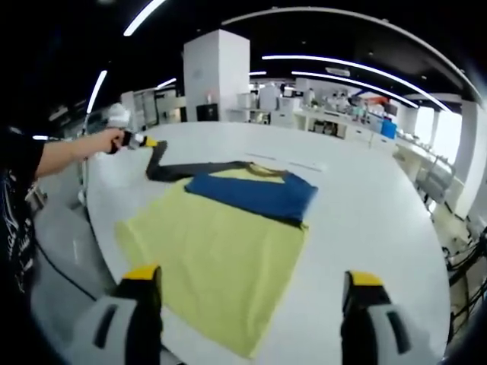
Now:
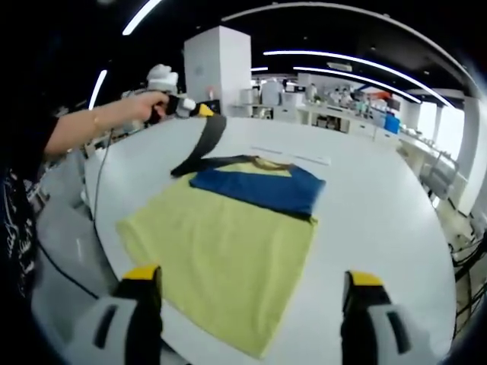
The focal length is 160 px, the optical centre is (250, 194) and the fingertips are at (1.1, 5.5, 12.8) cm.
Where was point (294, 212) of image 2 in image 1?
[285, 218]
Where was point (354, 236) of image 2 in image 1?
[345, 242]
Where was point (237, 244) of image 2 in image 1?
[229, 249]
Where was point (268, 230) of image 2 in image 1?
[259, 235]
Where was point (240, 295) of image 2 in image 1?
[231, 297]
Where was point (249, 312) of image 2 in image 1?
[239, 313]
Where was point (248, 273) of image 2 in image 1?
[239, 277]
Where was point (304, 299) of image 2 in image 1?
[295, 302]
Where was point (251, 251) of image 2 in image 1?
[242, 255]
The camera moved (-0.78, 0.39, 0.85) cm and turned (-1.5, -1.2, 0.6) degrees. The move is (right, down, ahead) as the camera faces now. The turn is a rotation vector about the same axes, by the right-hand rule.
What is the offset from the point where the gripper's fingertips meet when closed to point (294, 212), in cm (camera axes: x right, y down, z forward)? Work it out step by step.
In image 1: (285, 218)
Lens distortion: small
With the camera's turn undone = (285, 218) rotated by (1.5, 1.2, -0.6) degrees = (289, 213)
Parallax in x = 289 − 294 = -5 px, too small to triangulate
Depth by eye ≈ 29.4 cm
Right of the camera ≈ 8.3 cm
Down from the camera ≈ 3.3 cm
From the fingertips = (right, down, depth) − fingertips = (8.3, 3.3, 29.4) − (1.1, 5.5, 12.8) = (7.2, -2.2, 16.6) cm
Would the fingertips close on that exact spot? no
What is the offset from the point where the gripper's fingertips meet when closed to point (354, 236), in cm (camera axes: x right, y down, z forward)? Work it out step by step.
In image 1: (345, 242)
Lens distortion: too large to triangulate
Depth by eye ≈ 23.1 cm
Right of the camera ≈ 18.2 cm
Down from the camera ≈ 7.4 cm
From the fingertips = (right, down, depth) − fingertips = (18.2, 7.4, 23.1) − (1.1, 5.5, 12.8) = (17.1, 1.9, 10.3) cm
Would the fingertips close on that exact spot? no
